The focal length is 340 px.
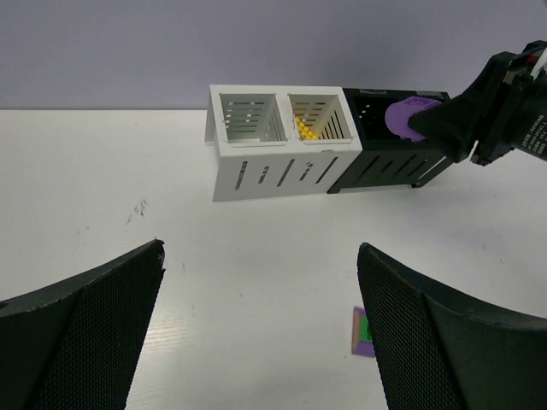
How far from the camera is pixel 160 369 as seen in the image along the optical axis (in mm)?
396

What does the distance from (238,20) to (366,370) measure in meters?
0.496

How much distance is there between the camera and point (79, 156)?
483mm

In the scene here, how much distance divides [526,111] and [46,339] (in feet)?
1.123

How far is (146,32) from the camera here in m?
0.423

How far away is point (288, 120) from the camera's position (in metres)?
0.430

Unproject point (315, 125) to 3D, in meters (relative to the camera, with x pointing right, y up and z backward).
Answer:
(0.069, 0.129, -0.527)

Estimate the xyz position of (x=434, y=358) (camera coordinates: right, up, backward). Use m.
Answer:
(0.038, -0.035, -0.077)

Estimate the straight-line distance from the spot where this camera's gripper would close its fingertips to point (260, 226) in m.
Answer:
0.353

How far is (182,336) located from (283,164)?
25.2 centimetres

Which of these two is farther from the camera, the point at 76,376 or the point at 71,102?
the point at 71,102

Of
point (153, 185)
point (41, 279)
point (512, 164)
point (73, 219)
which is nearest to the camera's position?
point (41, 279)

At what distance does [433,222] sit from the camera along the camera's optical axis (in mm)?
580

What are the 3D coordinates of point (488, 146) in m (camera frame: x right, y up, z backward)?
(0.194, 0.055, -0.298)

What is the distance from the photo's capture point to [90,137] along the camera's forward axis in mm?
499

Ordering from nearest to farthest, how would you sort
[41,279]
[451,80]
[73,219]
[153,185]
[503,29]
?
1. [41,279]
2. [73,219]
3. [153,185]
4. [503,29]
5. [451,80]

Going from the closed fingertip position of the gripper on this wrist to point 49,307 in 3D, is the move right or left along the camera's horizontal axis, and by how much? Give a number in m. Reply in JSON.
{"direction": "left", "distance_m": 0.045}

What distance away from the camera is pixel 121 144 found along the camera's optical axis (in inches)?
19.94

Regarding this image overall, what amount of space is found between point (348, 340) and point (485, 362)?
1.435 ft

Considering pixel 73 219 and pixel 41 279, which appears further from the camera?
pixel 73 219

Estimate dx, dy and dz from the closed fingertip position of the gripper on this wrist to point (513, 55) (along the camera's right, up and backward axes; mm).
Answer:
(198, 139, -115)

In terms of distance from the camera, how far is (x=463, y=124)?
319 millimetres

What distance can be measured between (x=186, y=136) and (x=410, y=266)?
0.416 metres

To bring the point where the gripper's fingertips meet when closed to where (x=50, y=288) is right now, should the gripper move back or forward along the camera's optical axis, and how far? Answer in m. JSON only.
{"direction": "back", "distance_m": 0.058}

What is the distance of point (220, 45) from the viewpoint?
46.2cm

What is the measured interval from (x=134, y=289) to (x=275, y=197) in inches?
16.40

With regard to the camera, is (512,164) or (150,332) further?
(512,164)
